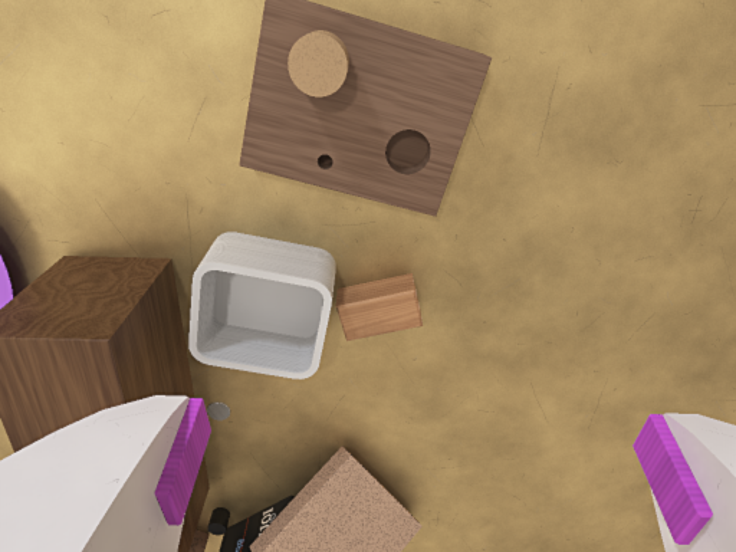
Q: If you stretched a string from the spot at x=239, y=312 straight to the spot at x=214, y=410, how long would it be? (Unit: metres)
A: 0.10
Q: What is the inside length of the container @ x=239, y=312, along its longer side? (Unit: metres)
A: 0.08
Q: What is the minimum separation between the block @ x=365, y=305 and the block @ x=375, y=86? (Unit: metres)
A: 0.05
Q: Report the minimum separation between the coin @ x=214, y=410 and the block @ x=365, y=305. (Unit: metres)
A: 0.13
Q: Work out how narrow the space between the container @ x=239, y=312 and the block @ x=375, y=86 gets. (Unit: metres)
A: 0.05
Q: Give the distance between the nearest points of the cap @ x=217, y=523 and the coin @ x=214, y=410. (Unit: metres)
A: 0.11
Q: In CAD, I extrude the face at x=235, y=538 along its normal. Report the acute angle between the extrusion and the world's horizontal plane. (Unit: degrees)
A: 0
